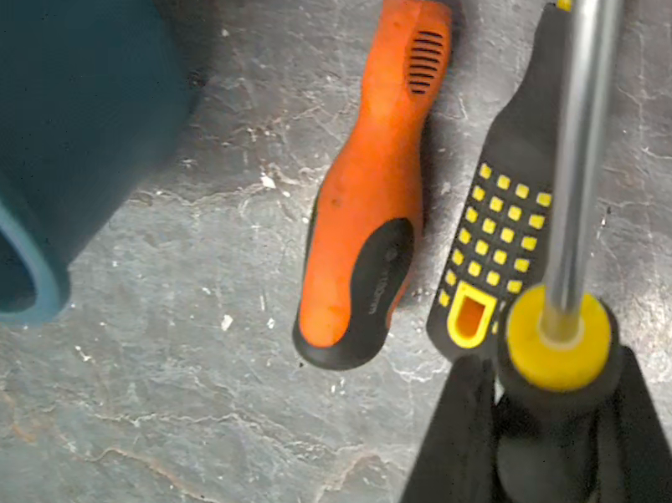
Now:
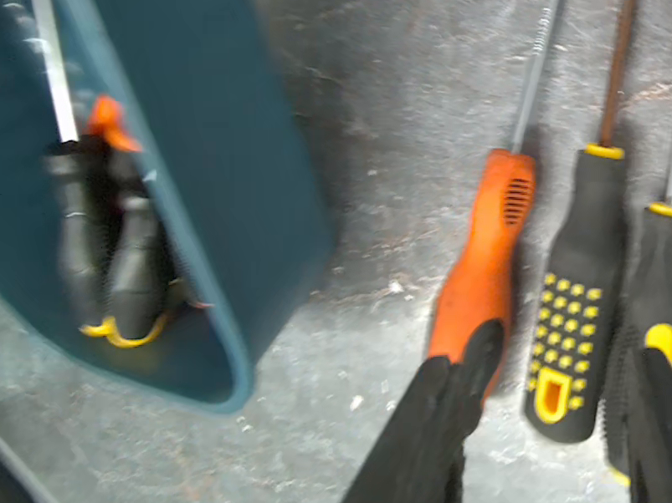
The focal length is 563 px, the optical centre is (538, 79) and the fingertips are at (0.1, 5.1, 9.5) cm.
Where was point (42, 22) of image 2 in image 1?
out of view
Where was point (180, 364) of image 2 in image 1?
out of view
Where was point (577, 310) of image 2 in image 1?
[517, 217]
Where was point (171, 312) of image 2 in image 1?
out of view
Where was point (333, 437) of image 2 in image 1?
[200, 364]
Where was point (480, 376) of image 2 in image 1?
[382, 290]
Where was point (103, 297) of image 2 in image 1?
out of view
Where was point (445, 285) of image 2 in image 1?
[329, 178]
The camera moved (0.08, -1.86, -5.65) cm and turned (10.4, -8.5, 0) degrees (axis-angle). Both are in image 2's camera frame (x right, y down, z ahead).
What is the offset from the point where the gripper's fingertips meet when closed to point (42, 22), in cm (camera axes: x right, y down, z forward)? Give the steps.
Match in image 1: out of view, so can't triangulate
Estimated depth: about 24.1 cm
Right of the camera: about -21.3 cm
Down from the camera: about -2.3 cm
From the fingertips = (right, down, depth) - fingertips = (-21.3, -2.3, 24.1) - (0.1, 5.1, 9.5) = (-21.4, -7.4, 14.6) cm
Between the fingers? no
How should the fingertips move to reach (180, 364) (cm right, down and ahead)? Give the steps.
Match in image 1: out of view, so can't triangulate
Estimated depth: about 22.8 cm
Right of the camera: about -14.6 cm
Down from the camera: about 10.8 cm
From the fingertips = (right, down, depth) - fingertips = (-14.6, 10.8, 22.8) - (0.1, 5.1, 9.5) = (-14.7, 5.7, 13.3) cm
Between the fingers? no
